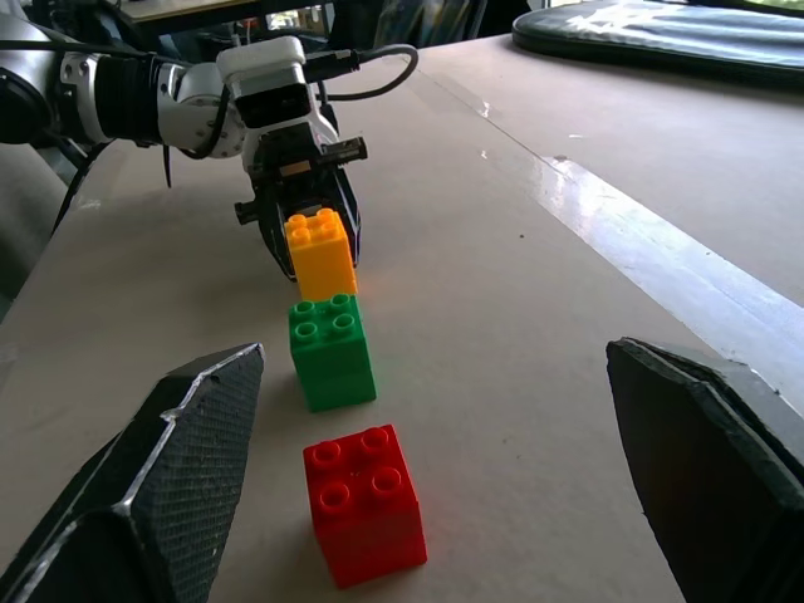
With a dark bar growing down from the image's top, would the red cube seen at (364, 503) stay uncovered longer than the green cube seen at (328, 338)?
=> Yes.
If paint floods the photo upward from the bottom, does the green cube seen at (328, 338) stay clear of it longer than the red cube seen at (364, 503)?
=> Yes.
